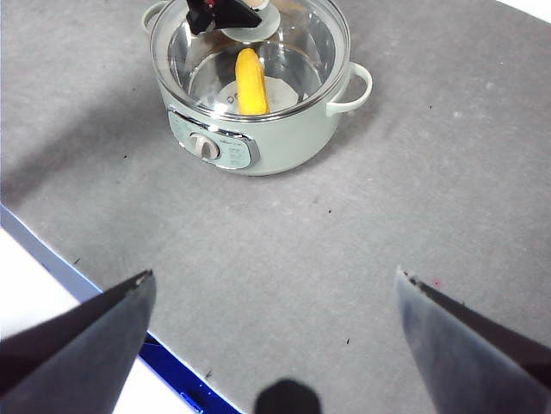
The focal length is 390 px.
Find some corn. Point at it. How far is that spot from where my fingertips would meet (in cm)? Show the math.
Where the fingertips would meet: pixel (282, 280), depth: about 13.4 cm
Corn: pixel (250, 81), depth: about 51.4 cm
Forward = object depth - fingertip depth = 51.4 - 13.4 = 38.0 cm
Right of the fingertips: about -4.1 cm
Down from the fingertips: about -19.0 cm
Straight-line distance = sqrt(forward^2 + right^2 + down^2) = sqrt(38.0^2 + (-4.1)^2 + (-19.0)^2) = 42.7 cm
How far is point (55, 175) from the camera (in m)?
0.54
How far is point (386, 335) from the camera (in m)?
0.45
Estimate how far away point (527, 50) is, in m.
0.65
